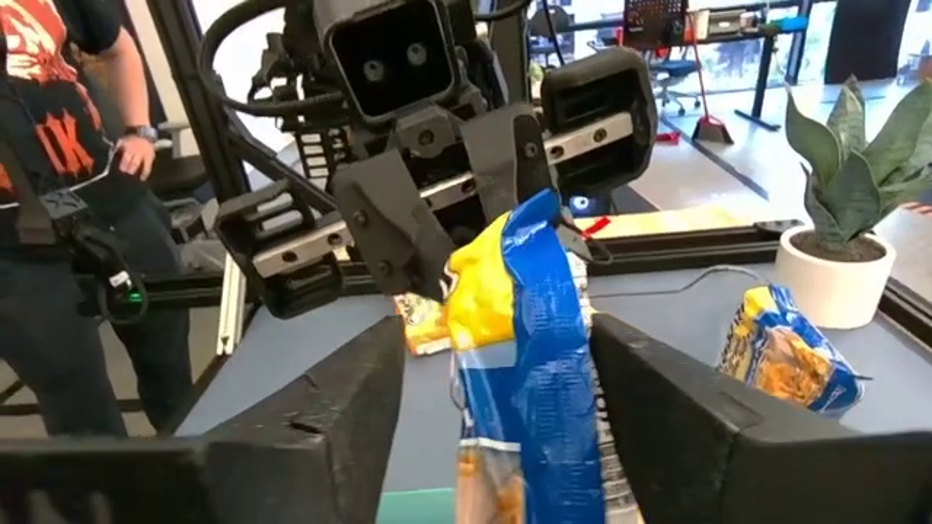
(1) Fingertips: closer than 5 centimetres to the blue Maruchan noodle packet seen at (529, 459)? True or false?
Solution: true
